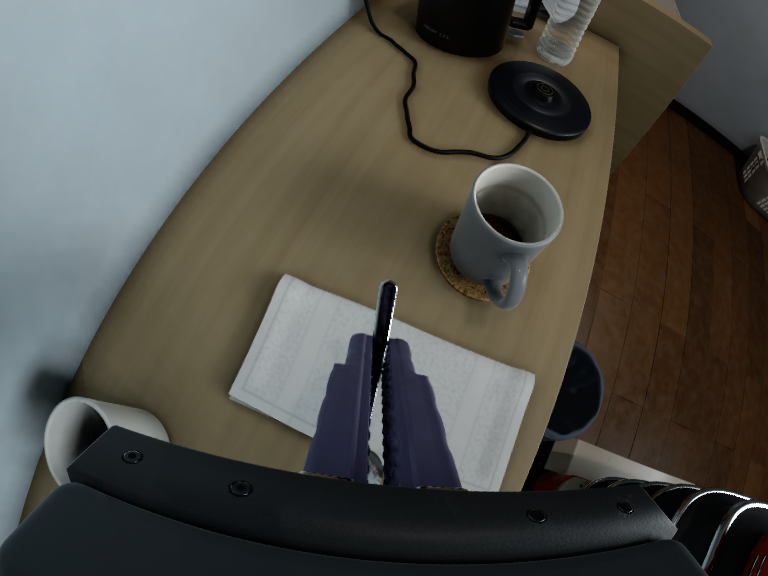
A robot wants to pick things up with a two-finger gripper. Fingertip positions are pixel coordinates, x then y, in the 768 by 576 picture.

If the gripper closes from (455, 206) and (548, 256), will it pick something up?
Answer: Yes

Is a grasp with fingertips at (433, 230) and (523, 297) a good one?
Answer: No

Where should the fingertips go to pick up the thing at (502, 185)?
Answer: [[454, 202], [543, 262]]

